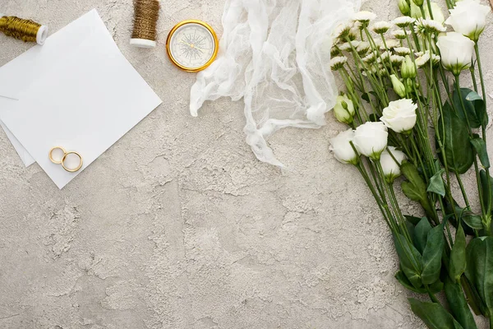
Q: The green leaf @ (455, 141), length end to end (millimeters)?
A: Roughly 73 millimeters.
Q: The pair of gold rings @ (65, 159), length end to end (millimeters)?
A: Roughly 38 millimeters.
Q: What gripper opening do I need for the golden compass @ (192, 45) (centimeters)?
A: Roughly 6 centimeters.
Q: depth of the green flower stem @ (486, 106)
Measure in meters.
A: Roughly 0.69 meters.
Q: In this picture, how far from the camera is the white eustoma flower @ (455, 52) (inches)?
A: Roughly 26 inches.
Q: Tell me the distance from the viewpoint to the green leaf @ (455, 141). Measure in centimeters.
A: Roughly 68 centimeters.
